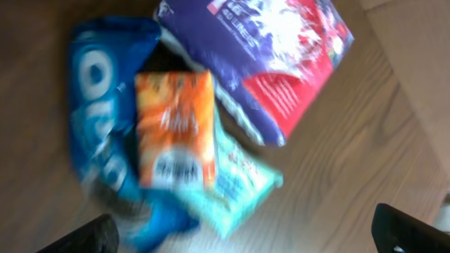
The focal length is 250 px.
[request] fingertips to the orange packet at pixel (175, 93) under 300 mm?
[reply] yes
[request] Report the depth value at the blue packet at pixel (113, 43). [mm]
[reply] 161
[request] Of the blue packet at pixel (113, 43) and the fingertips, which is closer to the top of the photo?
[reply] the blue packet at pixel (113, 43)
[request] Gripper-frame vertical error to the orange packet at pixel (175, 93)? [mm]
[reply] 30 up
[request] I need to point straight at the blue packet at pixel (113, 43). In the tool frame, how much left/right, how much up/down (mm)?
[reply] 81 left and 60 up
